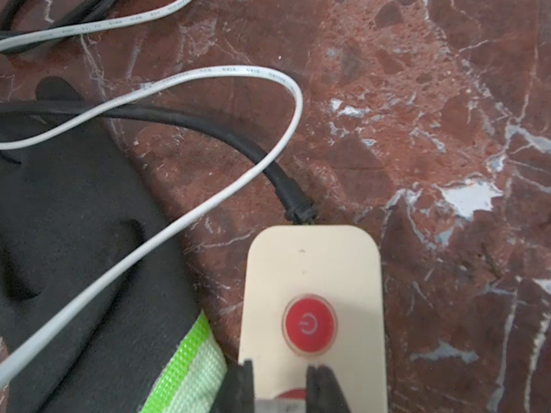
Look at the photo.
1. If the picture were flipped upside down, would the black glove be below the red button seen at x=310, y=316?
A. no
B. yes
B
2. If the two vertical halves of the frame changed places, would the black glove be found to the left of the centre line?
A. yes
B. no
B
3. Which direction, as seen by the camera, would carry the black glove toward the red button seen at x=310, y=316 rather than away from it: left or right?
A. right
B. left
A
